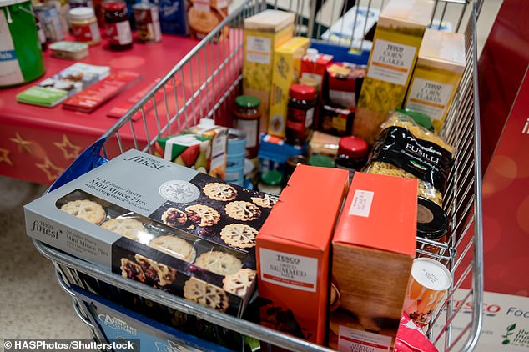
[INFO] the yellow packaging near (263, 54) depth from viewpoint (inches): 44.8
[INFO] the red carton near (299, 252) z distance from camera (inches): 21.4
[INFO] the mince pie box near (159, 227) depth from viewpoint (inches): 24.5
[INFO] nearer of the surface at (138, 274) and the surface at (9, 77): surface at (138, 274)
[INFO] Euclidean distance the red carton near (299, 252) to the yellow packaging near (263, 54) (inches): 26.4
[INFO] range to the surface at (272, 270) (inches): 22.2
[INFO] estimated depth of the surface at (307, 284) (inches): 22.1
